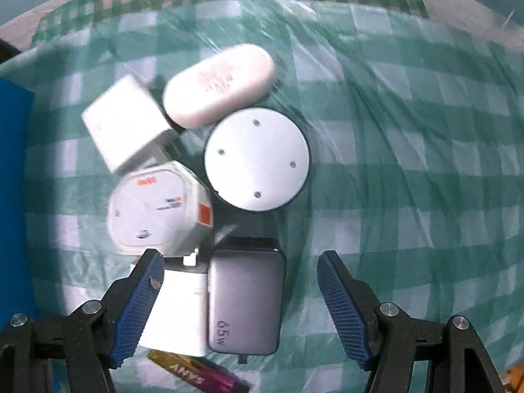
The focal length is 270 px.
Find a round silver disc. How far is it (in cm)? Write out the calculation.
Position in the image: (257, 159)
Opposite edges: (204, 159), (311, 159)
Size in the image = 311 − 204 = 107 px
Physical size ≈ 5.8 cm
Depth = focal length × physical size / size in the image = 270 × 5.8 / 107 = 14.6 cm
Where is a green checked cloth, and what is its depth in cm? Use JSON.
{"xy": [425, 166], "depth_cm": 16.4}
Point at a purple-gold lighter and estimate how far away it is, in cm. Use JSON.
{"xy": [203, 377], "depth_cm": 16.0}
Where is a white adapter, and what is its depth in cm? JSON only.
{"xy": [181, 310], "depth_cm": 14.4}
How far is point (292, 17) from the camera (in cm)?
17.5
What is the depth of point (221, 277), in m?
0.135
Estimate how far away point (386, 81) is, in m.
0.169
